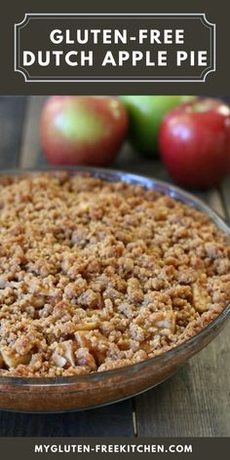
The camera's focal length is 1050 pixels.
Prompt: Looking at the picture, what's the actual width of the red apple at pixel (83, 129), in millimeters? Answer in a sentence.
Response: A gripper closing on the red apple at pixel (83, 129) needs an opening of about 79 millimeters.

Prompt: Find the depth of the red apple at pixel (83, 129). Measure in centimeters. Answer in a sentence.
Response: Looking through the camera, the red apple at pixel (83, 129) is about 96.1 centimeters away.

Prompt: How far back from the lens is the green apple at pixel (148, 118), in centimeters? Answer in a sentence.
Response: The green apple at pixel (148, 118) appears at a camera distance of 100.3 centimeters.

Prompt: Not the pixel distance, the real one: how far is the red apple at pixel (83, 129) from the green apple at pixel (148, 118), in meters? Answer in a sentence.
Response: The real-world distance between the red apple at pixel (83, 129) and the green apple at pixel (148, 118) is approximately 0.075 meters.

